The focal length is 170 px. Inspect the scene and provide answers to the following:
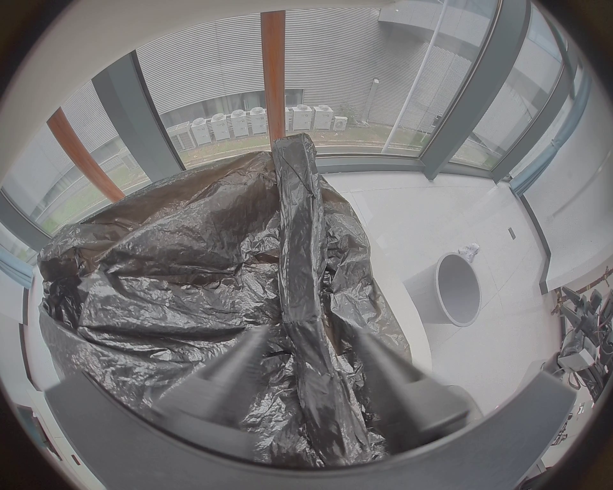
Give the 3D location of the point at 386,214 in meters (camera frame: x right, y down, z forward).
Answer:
(0.370, -0.136, 0.718)

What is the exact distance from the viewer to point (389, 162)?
810mm

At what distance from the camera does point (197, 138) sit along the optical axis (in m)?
0.47

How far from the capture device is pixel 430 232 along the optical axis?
2.337 ft

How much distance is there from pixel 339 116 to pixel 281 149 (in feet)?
1.99

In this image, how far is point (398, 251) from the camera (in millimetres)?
648

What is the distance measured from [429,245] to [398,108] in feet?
2.12

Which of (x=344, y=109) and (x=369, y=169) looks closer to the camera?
(x=344, y=109)

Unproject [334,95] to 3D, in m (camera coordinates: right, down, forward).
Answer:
(0.097, -0.533, 0.464)

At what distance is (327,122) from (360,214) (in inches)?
16.31

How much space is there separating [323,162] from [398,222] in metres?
0.45

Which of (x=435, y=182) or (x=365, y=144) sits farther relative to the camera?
(x=435, y=182)

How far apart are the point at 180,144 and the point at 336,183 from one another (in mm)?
685

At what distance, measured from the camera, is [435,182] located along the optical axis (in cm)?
90.5

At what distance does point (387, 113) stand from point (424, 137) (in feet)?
1.16

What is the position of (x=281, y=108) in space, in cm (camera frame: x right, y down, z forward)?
(-3.6, -19.1, 19.0)

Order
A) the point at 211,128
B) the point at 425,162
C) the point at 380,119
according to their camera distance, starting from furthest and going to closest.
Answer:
the point at 425,162 → the point at 380,119 → the point at 211,128

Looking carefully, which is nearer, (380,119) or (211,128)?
(211,128)

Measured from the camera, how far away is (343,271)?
0.12 meters

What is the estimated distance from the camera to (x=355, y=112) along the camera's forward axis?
54.1cm

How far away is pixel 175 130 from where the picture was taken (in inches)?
15.95

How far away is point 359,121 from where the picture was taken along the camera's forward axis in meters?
0.59

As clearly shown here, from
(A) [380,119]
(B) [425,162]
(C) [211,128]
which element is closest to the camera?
(C) [211,128]
